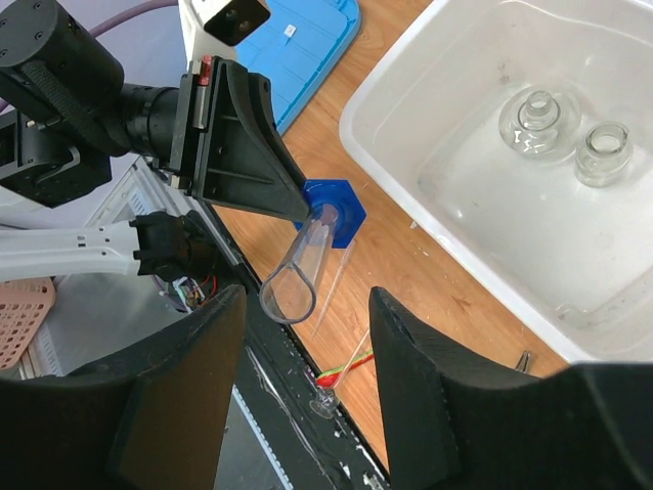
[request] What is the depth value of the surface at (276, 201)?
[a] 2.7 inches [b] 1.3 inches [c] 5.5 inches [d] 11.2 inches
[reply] [d]
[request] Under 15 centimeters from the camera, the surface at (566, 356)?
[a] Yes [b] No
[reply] [b]
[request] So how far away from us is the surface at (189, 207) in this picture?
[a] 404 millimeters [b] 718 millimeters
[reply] [b]
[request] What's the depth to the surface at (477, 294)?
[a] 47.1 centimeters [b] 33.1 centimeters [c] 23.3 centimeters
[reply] [a]
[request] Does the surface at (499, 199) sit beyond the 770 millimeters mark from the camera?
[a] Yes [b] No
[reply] [b]
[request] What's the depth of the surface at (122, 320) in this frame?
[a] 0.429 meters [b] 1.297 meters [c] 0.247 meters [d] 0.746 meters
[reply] [d]
